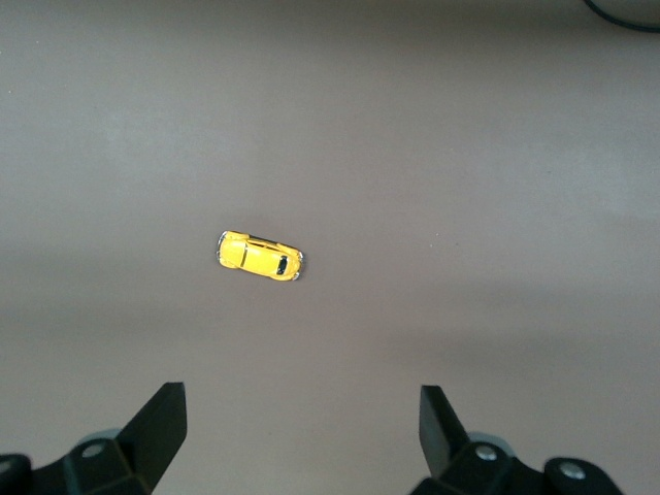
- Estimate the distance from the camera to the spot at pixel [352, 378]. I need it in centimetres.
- around 55.3 centimeters
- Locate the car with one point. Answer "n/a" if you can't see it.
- [260, 256]
